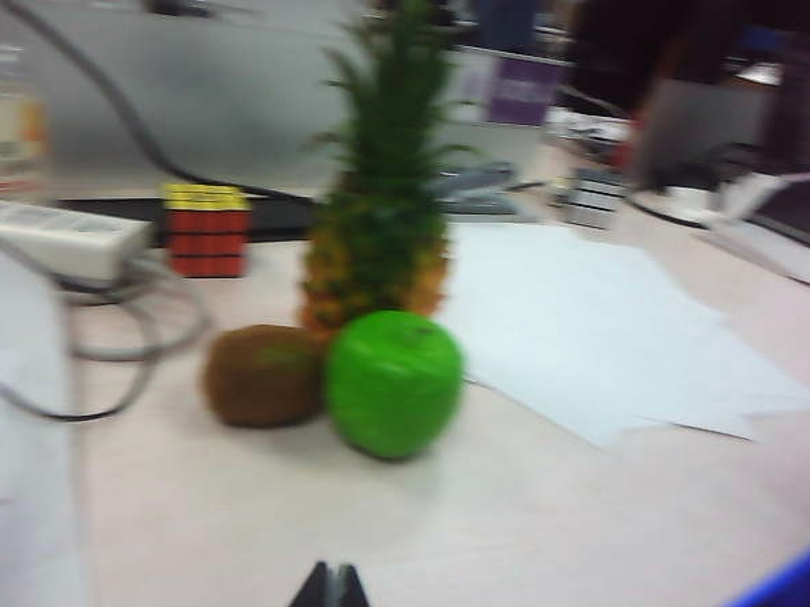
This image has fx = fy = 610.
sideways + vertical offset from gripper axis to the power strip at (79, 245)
8.1 in to the left / 2.9 in down.
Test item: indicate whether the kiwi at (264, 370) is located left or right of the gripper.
Left.
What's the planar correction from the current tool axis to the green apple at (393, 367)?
0.3 in to the right / 3.6 in down.
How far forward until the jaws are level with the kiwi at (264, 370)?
8.3 in.
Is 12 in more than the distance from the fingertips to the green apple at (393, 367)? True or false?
True.
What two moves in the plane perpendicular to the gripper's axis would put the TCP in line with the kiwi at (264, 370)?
2.5 in to the left / 3.9 in down.
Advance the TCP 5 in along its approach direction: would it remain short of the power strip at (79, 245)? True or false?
True.
